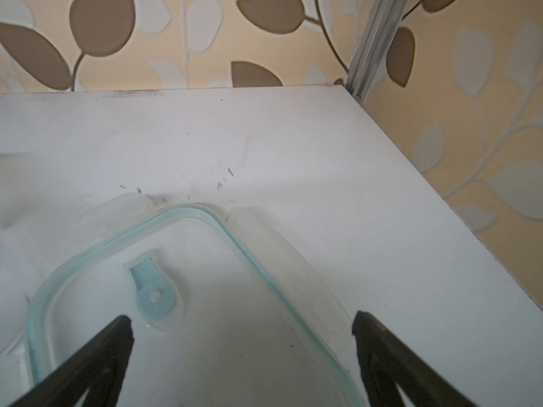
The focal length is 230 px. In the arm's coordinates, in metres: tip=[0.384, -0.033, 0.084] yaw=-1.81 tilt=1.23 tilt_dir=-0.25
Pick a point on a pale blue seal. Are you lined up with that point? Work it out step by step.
Pale blue seal: pixel (191, 281)
Where the gripper would land if lowered straight down: (236, 368)
Gap right in the image ≈ -0.038 m
Gap up in the image ≈ 0.054 m
Image right, in the arm's axes = (cos(yaw), sin(yaw)) = (cos(-1.81), sin(-1.81)) = (-0.237, -0.972)
Image up, in the arm's axes = (-sin(yaw), cos(yaw)) = (0.972, -0.237)
Move = gap right × image right + gap up × image up = -0.038 × (-0.237, -0.972) + 0.054 × (0.972, -0.237) = (0.061, 0.024) m
Target = tip + move = (0.384, -0.033) + (0.061, 0.024) = (0.445, -0.009) m
Distance to move = √(0.061² + 0.024²) = 0.066 m
Lined up (within 0.02 m)? 0.066 ≥ 0.02, so no
